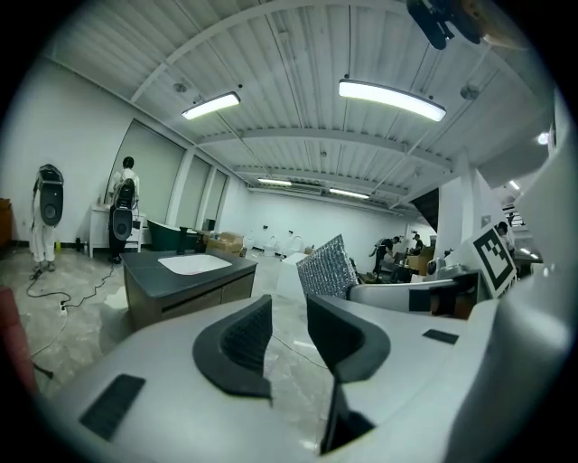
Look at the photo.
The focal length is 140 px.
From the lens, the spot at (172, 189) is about 105.8 inches away.
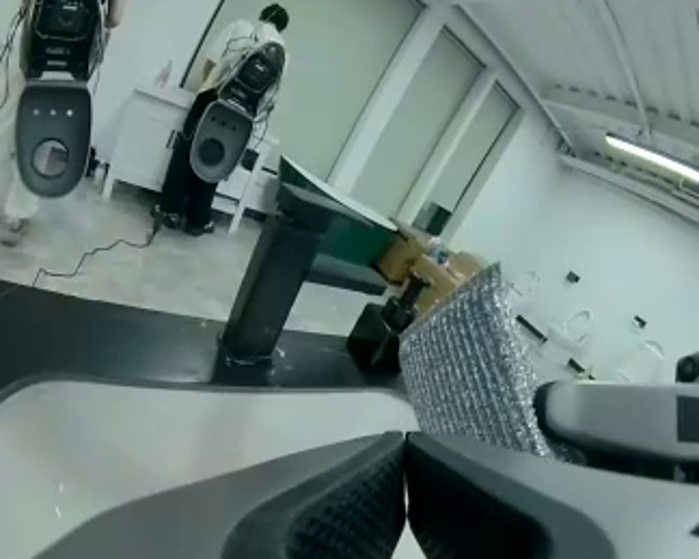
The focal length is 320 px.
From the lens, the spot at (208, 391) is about 11.3 inches away.
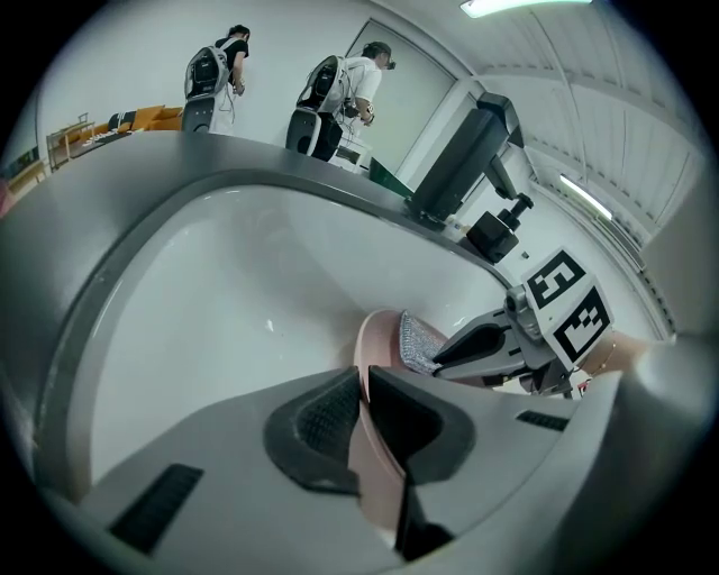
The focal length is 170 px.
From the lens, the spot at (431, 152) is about 91.0 inches away.
